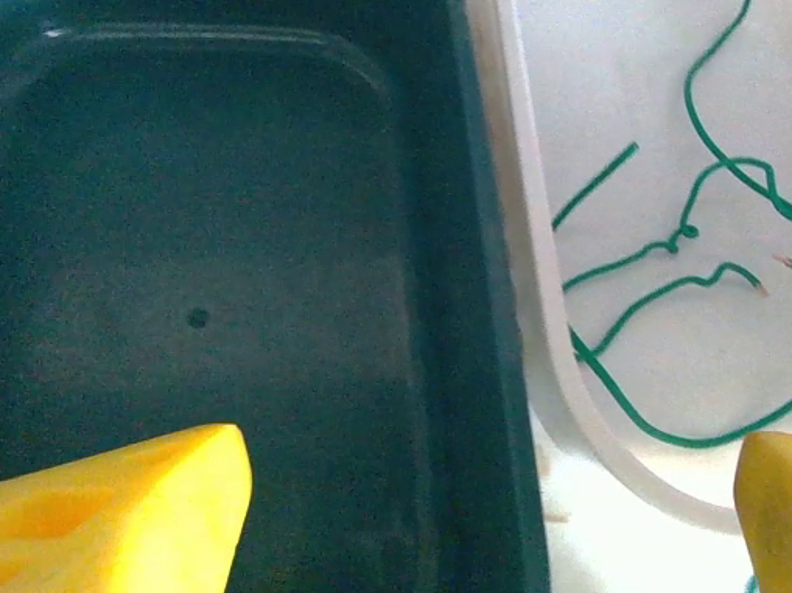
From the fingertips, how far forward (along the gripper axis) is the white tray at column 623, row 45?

Estimated 20.8 cm.

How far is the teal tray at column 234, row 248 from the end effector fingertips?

Looks like 13.7 cm.

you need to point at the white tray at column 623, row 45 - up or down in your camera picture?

Go up.

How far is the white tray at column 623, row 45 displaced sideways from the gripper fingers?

For the white tray at column 623, row 45: 5.7 cm right.

